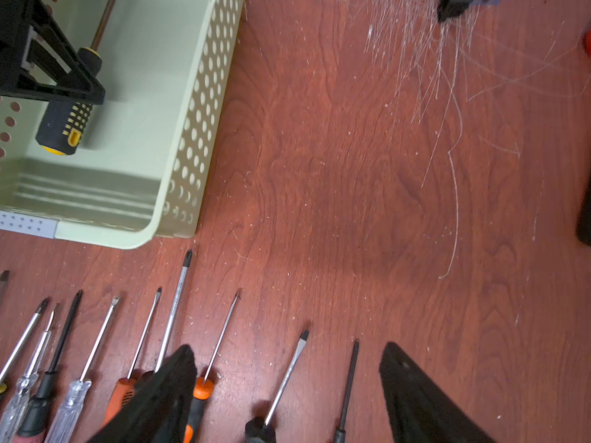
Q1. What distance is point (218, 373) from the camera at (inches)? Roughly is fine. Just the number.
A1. 9

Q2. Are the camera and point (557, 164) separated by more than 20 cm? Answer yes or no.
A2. Yes

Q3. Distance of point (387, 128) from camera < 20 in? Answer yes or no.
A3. Yes

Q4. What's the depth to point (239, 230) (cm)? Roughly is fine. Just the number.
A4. 24

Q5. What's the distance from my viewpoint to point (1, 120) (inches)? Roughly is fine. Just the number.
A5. 9

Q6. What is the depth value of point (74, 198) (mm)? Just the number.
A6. 241

